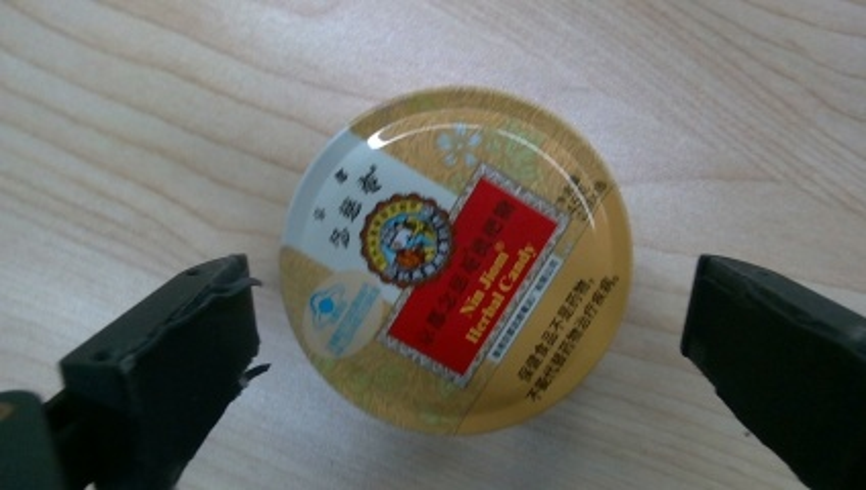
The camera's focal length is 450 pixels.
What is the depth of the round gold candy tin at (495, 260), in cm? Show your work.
Real size ≈ 6.8 cm
Opposite edges: (280, 260), (630, 260)
Apparent size = 630 - 280 = 350 px
Distance = focal length · real size / apparent size = 450 · 6.8 / 350 = 8.7 cm
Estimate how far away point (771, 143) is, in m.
0.110
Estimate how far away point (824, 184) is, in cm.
11.3
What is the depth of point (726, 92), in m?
0.108
